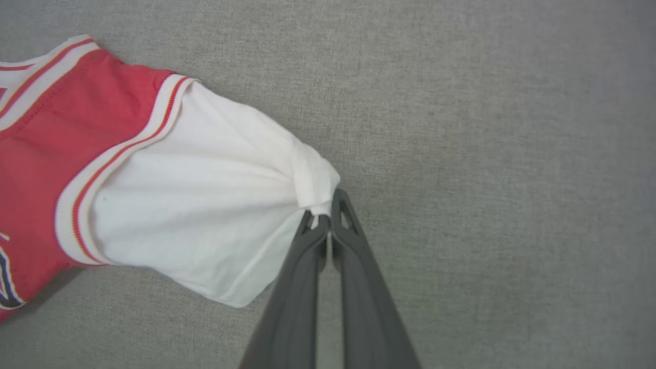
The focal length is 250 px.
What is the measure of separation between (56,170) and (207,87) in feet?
0.353

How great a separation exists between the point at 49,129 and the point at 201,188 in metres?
0.118

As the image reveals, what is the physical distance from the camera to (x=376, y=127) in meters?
0.147

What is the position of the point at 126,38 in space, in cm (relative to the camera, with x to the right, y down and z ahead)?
(-14.0, -10.0, 16.9)

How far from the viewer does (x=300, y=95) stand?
152 mm

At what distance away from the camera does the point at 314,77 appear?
153mm

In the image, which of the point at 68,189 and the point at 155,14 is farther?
the point at 155,14

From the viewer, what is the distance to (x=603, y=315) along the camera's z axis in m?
0.131

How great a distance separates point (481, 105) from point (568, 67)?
6.4 centimetres

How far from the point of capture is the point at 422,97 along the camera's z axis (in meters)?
0.149

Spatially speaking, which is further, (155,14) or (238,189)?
(155,14)

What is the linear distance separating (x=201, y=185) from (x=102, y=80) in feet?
0.341

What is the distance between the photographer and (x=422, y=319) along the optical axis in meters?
0.137

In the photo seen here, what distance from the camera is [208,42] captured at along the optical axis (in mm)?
163

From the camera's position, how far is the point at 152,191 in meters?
0.139

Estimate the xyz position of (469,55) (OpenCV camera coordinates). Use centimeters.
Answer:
(8.8, -7.8, 15.2)

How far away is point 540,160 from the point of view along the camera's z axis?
0.463 ft

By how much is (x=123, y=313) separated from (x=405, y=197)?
18.6 cm

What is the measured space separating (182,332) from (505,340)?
186 mm

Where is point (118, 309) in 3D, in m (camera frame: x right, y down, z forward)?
(-0.129, 0.080, 0.150)
